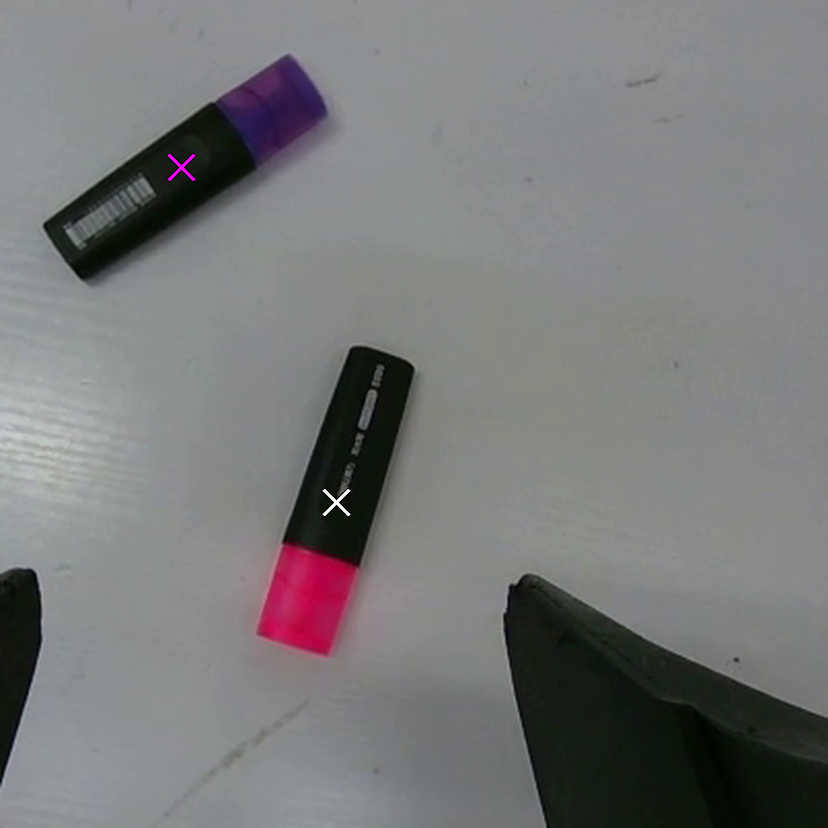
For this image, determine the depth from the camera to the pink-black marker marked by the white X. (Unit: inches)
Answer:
10.6 inches
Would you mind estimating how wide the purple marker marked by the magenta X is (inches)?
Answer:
1.0 inches
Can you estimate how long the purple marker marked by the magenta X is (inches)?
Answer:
4.1 inches
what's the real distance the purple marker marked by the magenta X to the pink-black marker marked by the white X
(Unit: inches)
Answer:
4.9 inches
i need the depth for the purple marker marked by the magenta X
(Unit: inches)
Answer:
10.7 inches
